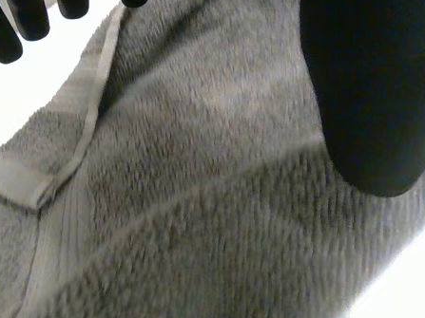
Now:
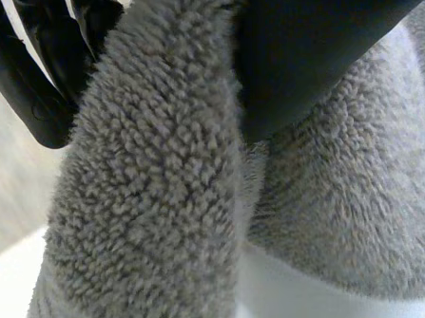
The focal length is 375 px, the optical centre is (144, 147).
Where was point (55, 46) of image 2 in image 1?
moved
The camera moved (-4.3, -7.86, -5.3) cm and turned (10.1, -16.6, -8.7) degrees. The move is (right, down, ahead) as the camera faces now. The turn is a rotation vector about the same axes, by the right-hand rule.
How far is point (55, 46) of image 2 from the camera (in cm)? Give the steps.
Same point in image 1: it moved, so can't triangulate
Estimated depth ≈ 12.4 cm
